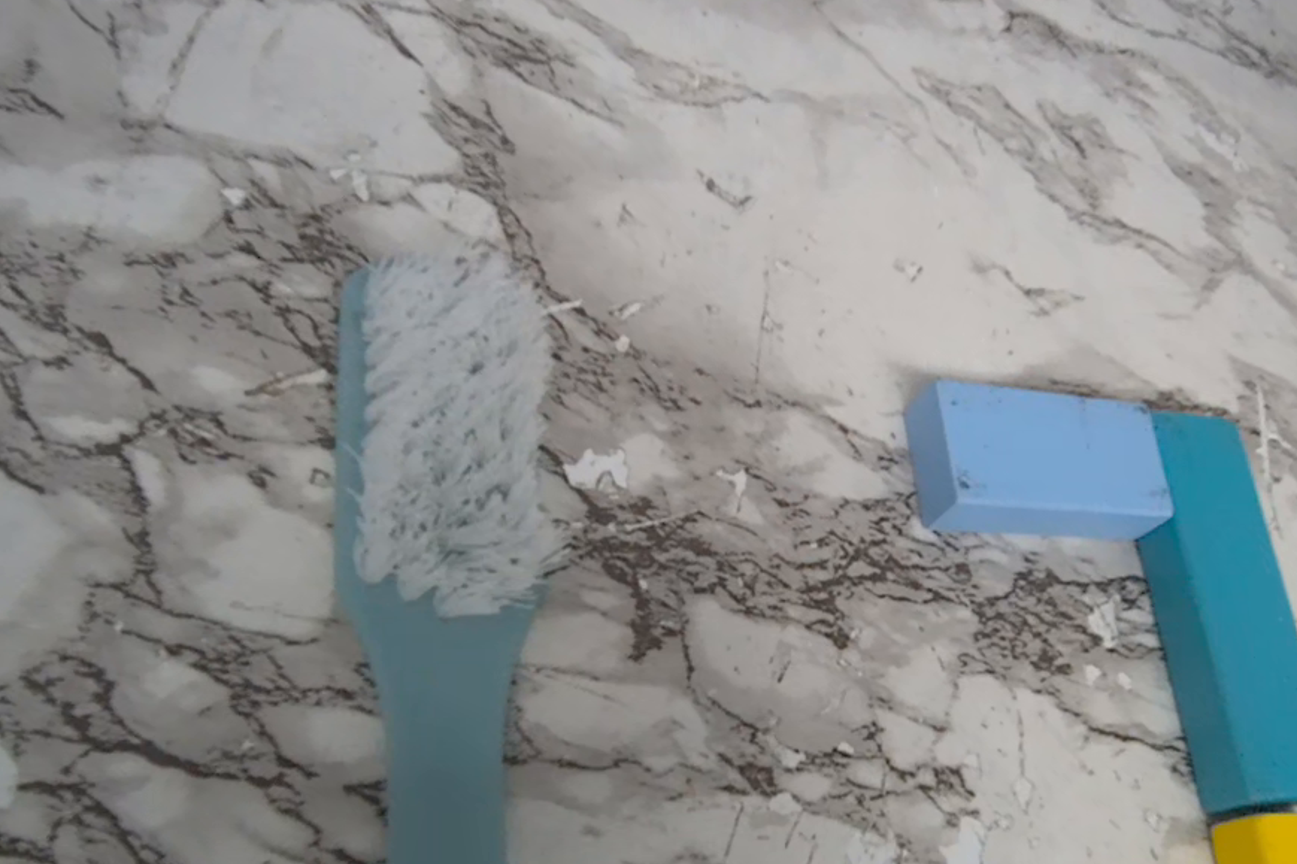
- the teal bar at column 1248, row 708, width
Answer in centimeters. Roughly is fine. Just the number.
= 3
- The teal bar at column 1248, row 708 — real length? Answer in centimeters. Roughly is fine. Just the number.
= 9
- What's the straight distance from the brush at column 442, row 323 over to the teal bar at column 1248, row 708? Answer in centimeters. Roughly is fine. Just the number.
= 18
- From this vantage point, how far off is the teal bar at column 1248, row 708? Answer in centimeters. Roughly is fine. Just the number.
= 22
